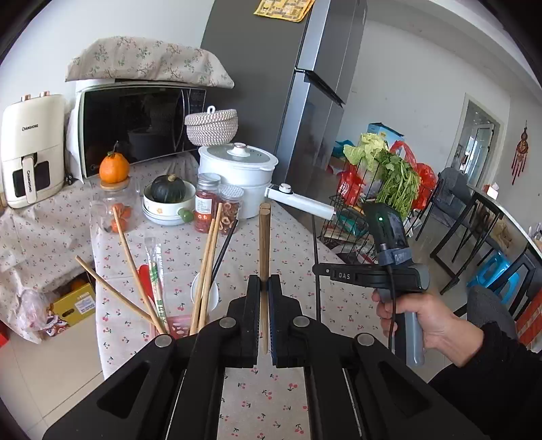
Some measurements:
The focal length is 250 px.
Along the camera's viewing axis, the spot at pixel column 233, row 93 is 0.77 m out.
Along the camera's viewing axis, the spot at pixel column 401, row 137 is 1.13 m out.
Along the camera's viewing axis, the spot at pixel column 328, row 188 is 2.18 m out.
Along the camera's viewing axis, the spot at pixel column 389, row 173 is 0.44 m out.
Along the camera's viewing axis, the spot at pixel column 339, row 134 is 2.67 m out.
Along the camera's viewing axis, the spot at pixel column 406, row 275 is 0.19 m out.
